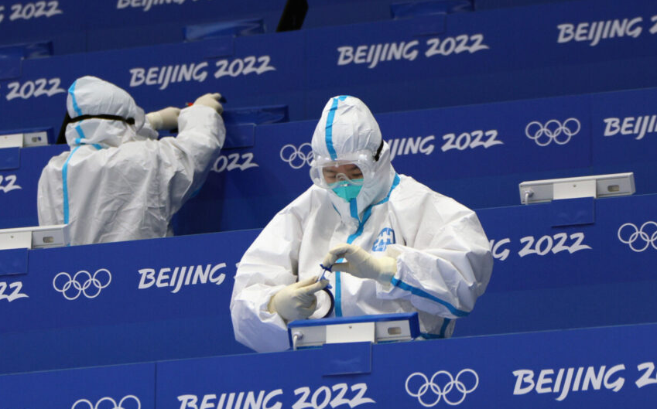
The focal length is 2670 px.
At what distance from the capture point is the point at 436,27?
12402 mm

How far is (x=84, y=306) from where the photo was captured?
32.2 feet

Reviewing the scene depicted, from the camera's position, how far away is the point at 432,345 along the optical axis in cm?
704

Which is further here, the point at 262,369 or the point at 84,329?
the point at 84,329

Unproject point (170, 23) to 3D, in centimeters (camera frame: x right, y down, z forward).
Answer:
(-87, -100, 1470)

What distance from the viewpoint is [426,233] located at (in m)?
8.18

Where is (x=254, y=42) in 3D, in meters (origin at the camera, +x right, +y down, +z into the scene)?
(-0.35, -0.78, 12.81)

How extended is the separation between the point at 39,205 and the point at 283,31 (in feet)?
9.26

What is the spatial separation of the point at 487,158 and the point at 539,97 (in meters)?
1.02

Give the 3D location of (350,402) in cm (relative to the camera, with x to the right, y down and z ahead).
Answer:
(6, 53, 710)

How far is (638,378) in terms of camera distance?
265 inches

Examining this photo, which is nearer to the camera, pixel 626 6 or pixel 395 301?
pixel 395 301

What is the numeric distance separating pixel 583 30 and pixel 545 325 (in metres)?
2.97

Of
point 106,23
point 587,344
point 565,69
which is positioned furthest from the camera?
point 106,23

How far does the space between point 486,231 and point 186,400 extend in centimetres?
251

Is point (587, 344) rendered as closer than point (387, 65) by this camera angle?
Yes

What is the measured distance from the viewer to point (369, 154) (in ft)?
27.2

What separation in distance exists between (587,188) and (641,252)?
338 mm

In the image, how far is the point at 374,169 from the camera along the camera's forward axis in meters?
8.34

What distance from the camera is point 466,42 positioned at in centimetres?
1233

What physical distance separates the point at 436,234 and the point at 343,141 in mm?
446

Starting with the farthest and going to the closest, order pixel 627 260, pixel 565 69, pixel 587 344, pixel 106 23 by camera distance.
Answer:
pixel 106 23 → pixel 565 69 → pixel 627 260 → pixel 587 344

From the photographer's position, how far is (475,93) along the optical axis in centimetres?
1232
